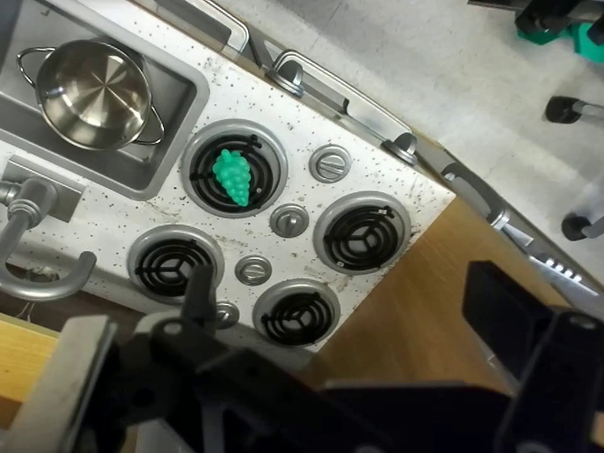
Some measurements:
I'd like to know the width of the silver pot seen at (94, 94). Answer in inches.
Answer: 5.0 in
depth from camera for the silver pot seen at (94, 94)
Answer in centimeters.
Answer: 55.9 cm
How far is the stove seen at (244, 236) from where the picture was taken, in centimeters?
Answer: 62.4 cm
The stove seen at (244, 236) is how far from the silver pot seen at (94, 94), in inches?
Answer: 10.2 in
